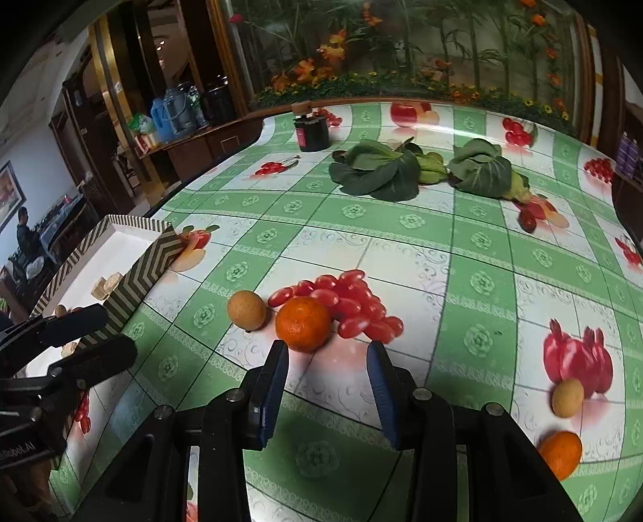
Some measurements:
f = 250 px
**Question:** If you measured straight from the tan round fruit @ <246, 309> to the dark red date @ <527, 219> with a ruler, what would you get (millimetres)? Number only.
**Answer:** 270

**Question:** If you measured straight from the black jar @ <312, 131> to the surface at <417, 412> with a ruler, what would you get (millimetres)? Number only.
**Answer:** 418

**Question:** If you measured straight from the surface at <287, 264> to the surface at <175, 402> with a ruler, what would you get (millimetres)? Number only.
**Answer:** 141

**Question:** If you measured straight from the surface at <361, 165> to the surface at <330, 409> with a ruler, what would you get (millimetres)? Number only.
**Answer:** 251

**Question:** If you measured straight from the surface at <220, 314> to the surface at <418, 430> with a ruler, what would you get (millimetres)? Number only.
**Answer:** 163

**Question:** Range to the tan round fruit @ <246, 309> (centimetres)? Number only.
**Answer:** 15.2

